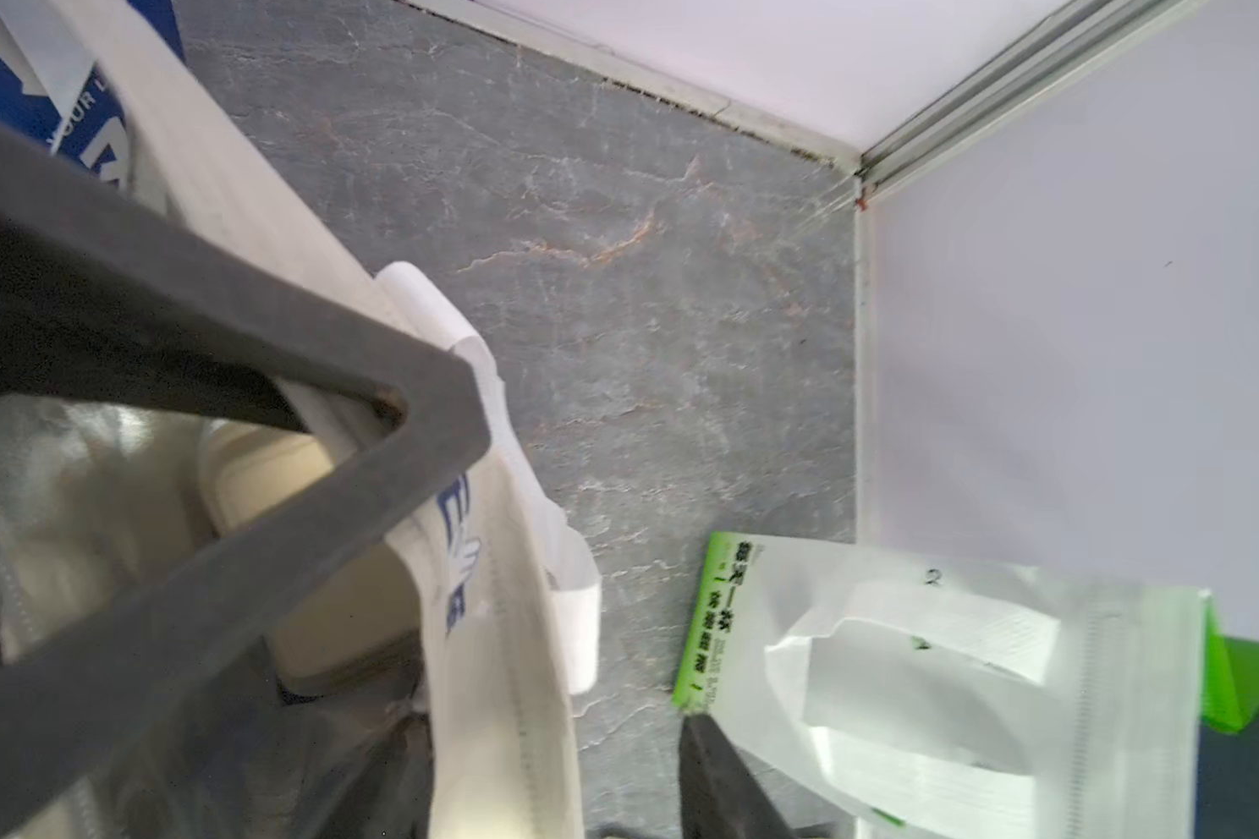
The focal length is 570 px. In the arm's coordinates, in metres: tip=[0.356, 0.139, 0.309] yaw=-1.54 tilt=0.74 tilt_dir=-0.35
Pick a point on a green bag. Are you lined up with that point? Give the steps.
Green bag: at (964, 710)
Spot straight below the gripper: (406, 611)
Error right in the picture ≈ 0.220 m
Error up in the picture ≈ -0.029 m
Picture right, in the arm's axes = (cos(yaw), sin(yaw)) = (cos(-1.54), sin(-1.54)) = (0.031, -1.000)
Picture up, in the arm's axes = (-sin(yaw), cos(yaw)) = (1.000, 0.031)
Move = error right · picture right + error up · picture up = 0.220 · (0.031, -1.000) + (-0.029) · (1.000, 0.031) = (-0.022, -0.221) m
Goal = tip + move = (0.356, 0.139) + (-0.022, -0.221) = (0.334, -0.082) m
Distance to move = √((-0.022)² + (-0.221)²) = 0.222 m
Lined up (within 0.02 m)? 0.222 ≥ 0.02, so no
